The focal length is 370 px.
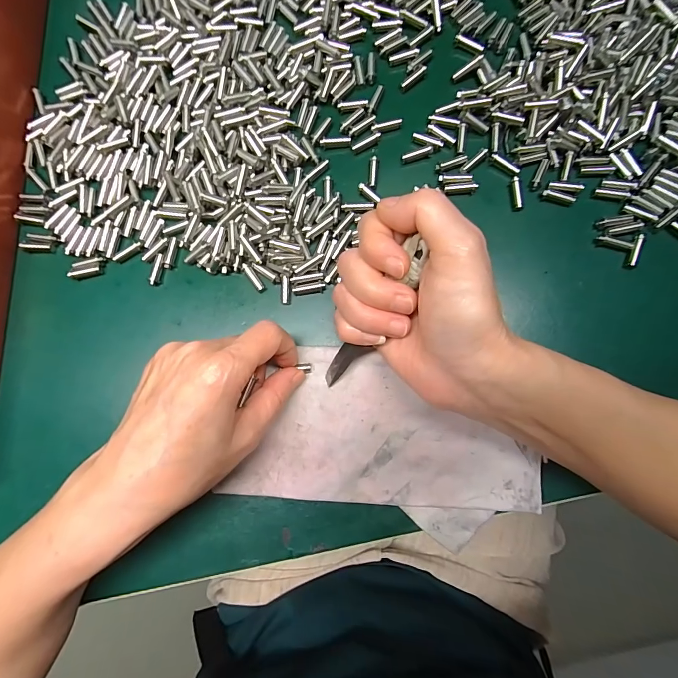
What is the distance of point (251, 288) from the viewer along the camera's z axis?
9.61 inches

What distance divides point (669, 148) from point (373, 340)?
22.5 centimetres

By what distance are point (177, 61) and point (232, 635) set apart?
1.581 feet

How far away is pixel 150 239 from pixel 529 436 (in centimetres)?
25.4

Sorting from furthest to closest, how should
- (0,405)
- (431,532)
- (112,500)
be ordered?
(0,405) → (431,532) → (112,500)

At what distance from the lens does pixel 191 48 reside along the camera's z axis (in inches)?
10.33

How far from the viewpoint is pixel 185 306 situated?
9.67 inches

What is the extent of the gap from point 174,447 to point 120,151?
21.2cm

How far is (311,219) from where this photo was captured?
0.788 ft

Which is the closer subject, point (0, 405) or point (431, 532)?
point (431, 532)

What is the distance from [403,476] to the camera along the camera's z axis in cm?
22.1

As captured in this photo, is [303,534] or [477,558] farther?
[477,558]

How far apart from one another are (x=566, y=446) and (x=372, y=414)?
10.1 centimetres

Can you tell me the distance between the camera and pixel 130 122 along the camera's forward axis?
258 mm

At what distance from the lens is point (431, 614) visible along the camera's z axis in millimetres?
320

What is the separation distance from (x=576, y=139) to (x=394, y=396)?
0.196 meters

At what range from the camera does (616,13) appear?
0.240 m

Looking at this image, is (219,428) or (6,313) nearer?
(219,428)

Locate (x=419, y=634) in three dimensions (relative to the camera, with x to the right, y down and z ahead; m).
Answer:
(0.064, 0.234, 0.295)

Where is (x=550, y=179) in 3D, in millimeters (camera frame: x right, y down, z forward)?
(136, -103, 241)

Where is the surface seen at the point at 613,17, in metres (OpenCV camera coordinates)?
(0.177, -0.207, 0.240)

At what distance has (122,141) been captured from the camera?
10.08 inches

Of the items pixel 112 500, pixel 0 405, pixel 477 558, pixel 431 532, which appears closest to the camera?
pixel 112 500
